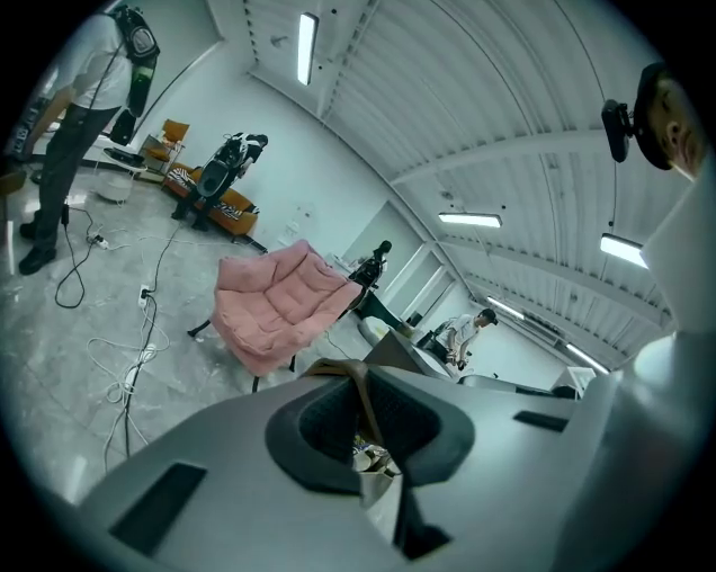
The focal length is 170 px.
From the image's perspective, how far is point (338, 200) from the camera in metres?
3.07

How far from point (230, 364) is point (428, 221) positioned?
13.766 feet

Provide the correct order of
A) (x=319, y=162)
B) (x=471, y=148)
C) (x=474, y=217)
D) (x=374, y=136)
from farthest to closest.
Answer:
1. (x=319, y=162)
2. (x=374, y=136)
3. (x=474, y=217)
4. (x=471, y=148)

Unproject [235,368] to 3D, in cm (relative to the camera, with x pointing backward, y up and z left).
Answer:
(-84.8, -50.5, 74.5)

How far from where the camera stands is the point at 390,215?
358.3 cm

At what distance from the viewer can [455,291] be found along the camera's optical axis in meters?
4.80

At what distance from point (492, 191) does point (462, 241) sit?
66.64 inches

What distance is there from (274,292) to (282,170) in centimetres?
267.8

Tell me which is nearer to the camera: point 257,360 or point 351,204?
point 257,360

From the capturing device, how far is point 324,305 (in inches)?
42.23

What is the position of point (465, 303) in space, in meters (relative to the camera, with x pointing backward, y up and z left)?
(-5.056, -0.579, -3.559)

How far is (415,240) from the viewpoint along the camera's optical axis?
4082 mm

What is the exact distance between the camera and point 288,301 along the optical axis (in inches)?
42.73

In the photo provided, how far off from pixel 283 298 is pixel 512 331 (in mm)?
5706

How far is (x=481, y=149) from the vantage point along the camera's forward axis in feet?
4.14

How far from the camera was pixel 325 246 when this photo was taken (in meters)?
3.30

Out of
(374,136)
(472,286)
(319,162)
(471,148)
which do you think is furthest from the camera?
(472,286)

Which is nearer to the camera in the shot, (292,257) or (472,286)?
(292,257)

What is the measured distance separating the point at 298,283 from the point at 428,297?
4397mm

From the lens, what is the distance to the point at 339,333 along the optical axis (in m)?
2.39

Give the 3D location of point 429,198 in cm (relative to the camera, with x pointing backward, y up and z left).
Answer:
(-295.1, 170.6, -138.9)

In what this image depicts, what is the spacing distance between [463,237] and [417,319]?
8.872ft

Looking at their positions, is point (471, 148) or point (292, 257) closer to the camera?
point (292, 257)
